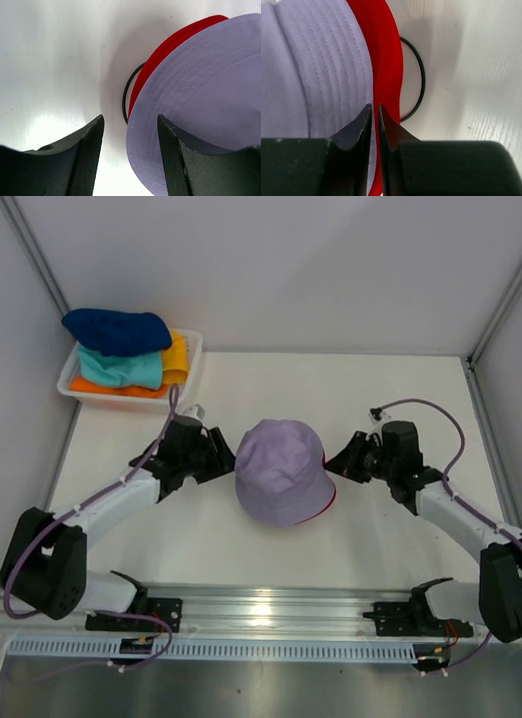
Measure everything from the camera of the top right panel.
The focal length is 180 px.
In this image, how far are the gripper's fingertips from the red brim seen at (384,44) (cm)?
Roughly 5.6 cm.
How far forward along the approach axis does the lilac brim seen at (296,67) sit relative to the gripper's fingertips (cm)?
Roughly 1.2 cm.
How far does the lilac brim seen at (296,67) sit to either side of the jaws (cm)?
Left by 5.7 cm.
